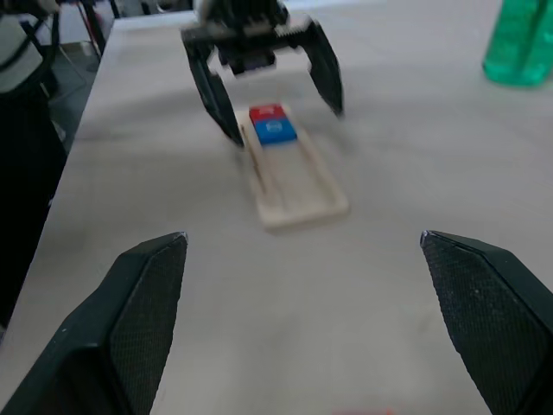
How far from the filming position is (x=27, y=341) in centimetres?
16.9

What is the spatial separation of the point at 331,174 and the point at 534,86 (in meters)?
0.27

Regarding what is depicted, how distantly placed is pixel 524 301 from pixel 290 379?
0.10m

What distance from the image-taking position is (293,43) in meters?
0.25

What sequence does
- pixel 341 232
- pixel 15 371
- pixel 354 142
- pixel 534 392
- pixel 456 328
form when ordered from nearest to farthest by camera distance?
1. pixel 534 392
2. pixel 456 328
3. pixel 15 371
4. pixel 341 232
5. pixel 354 142

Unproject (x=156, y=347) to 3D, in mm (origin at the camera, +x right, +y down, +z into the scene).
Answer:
(-26, 31, 74)

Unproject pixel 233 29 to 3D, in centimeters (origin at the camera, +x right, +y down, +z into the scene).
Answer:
(-2.6, -11.8, 22.6)

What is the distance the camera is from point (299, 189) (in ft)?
0.79

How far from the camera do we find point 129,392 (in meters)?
0.06

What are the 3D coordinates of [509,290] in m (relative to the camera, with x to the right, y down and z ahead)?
(0.046, 0.016, 0.066)

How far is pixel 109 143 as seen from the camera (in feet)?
1.03

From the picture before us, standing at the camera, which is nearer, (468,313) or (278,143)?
(468,313)

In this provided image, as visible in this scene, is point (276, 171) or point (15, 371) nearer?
point (15, 371)

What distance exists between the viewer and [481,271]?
2.89 inches

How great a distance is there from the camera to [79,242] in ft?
0.72

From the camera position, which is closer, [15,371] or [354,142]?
[15,371]

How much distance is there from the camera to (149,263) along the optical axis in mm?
73

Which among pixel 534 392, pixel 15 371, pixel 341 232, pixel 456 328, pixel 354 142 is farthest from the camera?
pixel 354 142

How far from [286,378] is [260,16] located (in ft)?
0.71

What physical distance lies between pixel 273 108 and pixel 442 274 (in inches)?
10.09

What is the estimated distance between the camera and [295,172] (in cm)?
25.7

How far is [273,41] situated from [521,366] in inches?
9.43

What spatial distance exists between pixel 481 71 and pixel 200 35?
33.9cm
